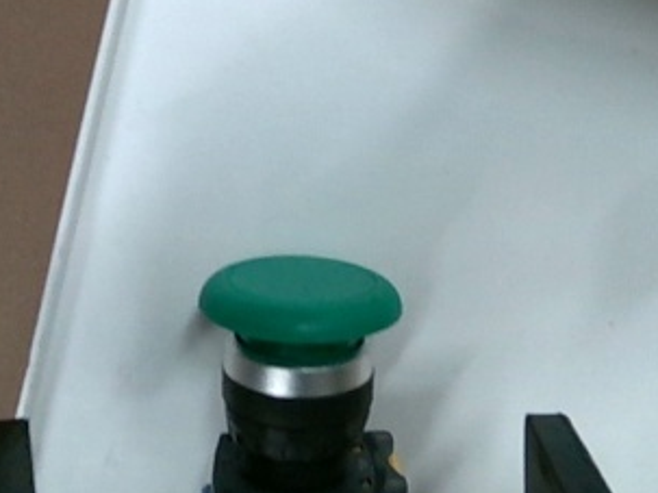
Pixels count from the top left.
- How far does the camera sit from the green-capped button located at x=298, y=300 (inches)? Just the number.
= 6.2
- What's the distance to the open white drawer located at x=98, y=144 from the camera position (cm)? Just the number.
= 18.0
